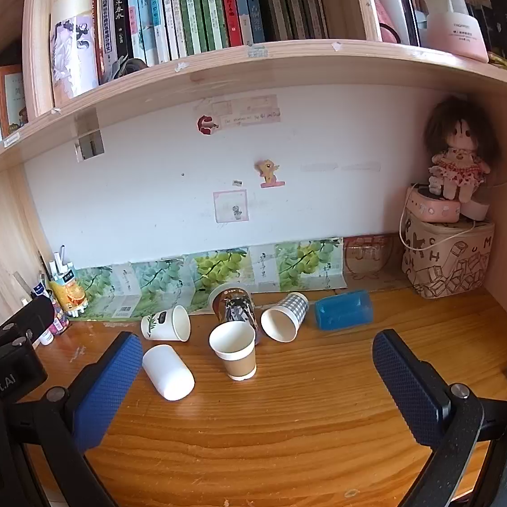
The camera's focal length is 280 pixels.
Guess the length of the blue cup at x=350, y=309. I need it in centimeters. No need to be exact. Just the number.
11

Please tell me the depth of the plain white cup at x=165, y=370 as seen from the camera. I need it in centimeters. No need to be exact. Just the number.
40

